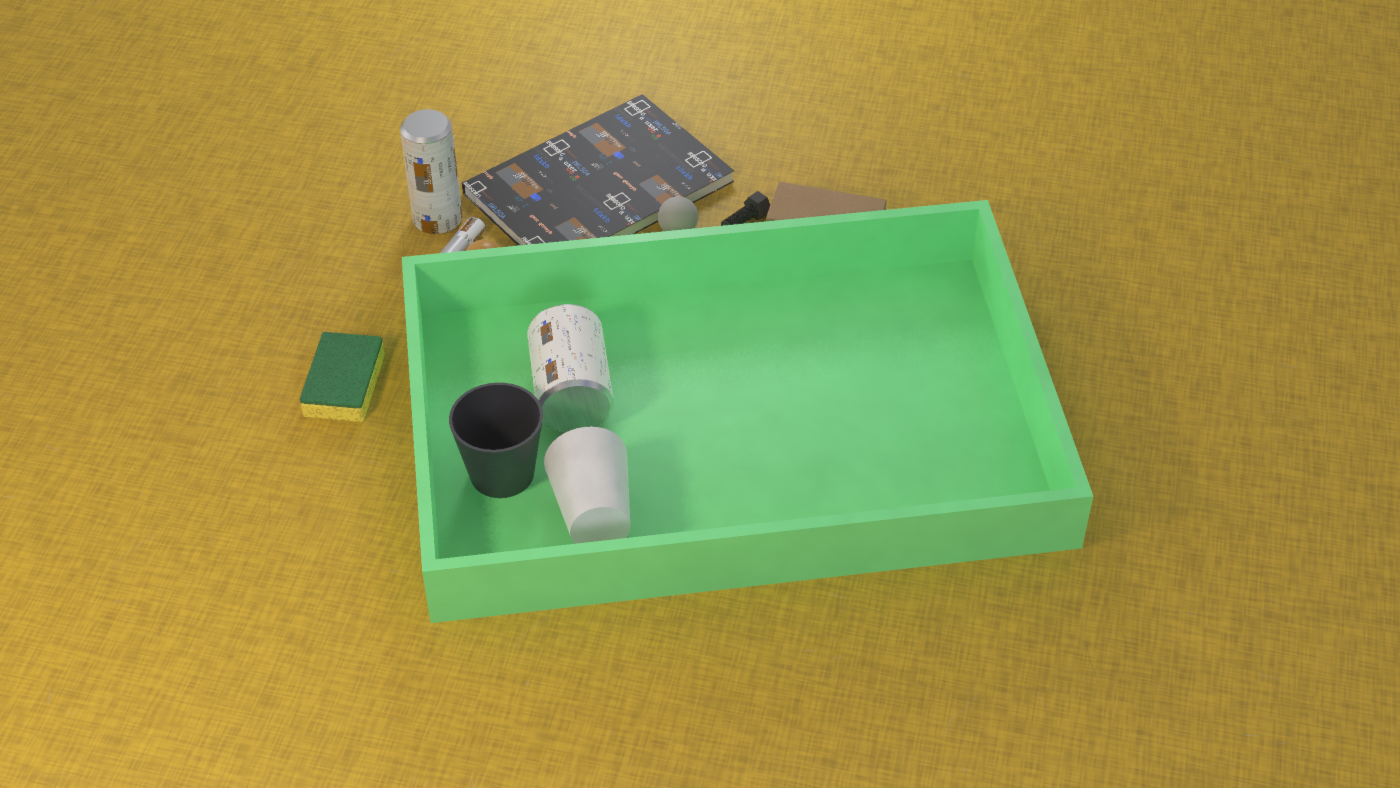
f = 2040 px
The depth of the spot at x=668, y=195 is 219 cm.
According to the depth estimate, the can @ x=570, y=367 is 194 cm from the camera.
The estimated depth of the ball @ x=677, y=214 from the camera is 214 cm.
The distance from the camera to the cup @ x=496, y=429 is 194 cm.
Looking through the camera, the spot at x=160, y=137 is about 228 cm away.
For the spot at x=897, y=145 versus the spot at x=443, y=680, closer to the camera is the spot at x=443, y=680.
